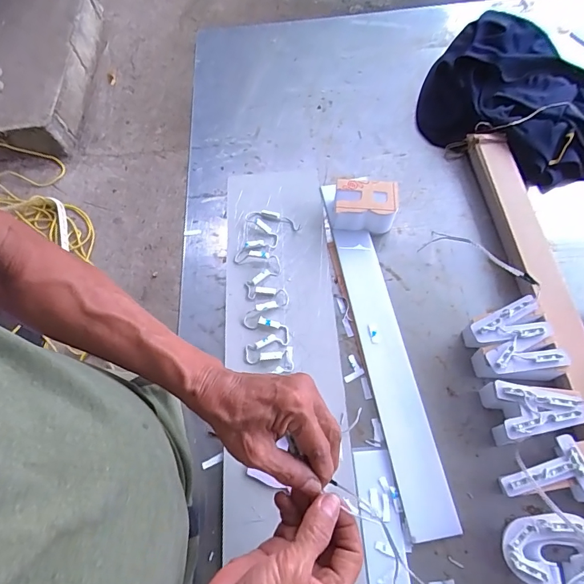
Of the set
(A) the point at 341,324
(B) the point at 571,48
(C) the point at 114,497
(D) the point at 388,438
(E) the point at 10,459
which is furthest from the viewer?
(B) the point at 571,48

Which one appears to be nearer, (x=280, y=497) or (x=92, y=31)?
(x=280, y=497)

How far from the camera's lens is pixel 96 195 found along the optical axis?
1587 mm

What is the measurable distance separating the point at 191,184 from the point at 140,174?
121.7cm

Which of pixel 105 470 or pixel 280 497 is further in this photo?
pixel 280 497

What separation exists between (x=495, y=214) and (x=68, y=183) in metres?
1.596

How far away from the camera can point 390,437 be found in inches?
17.70

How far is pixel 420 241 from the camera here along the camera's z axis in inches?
21.98

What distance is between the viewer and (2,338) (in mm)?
263

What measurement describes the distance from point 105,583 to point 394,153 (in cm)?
61.4

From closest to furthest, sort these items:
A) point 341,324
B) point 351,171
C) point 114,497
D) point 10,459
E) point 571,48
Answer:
point 10,459
point 114,497
point 341,324
point 351,171
point 571,48

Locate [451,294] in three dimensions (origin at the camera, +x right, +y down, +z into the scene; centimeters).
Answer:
(20.5, 0.3, 52.8)

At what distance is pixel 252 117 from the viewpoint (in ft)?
2.256

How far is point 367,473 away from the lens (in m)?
0.434

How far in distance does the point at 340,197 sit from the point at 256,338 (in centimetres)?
22.1

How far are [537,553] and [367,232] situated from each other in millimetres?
390

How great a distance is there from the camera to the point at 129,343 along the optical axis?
1.133 ft

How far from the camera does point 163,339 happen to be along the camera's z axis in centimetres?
35.2

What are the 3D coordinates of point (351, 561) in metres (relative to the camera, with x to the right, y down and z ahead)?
(0.045, 0.205, 0.313)

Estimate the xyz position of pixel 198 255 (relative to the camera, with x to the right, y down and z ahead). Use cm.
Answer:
(-13.1, -5.1, 57.7)

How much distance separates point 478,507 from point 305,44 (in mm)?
761

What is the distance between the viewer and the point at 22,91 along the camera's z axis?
1.616 metres
